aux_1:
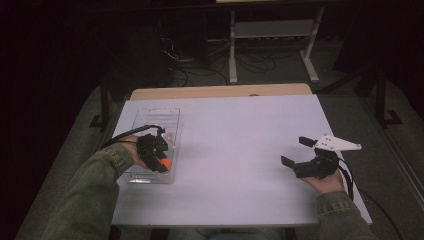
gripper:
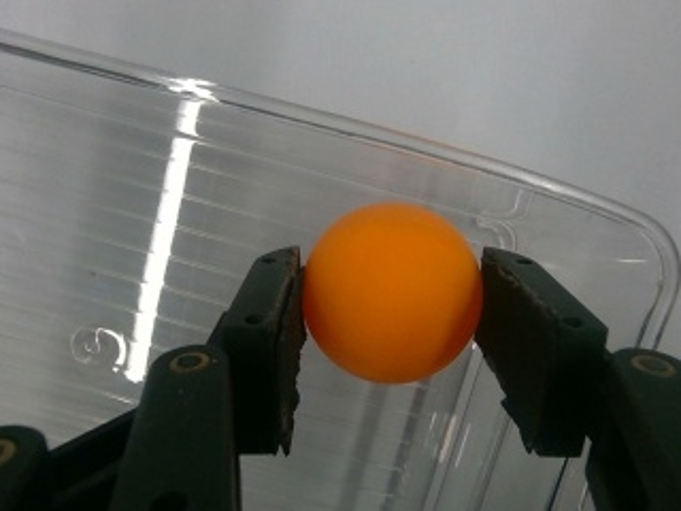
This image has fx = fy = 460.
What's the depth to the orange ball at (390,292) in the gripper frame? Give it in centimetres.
7.9

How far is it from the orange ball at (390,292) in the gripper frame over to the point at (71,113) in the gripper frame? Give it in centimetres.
13.5

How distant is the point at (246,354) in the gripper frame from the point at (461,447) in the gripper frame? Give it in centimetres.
12.7

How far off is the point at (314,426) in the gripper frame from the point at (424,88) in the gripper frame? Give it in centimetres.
12.3

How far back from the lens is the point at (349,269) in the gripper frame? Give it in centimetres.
8.1

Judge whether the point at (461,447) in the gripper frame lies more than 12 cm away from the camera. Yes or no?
Yes

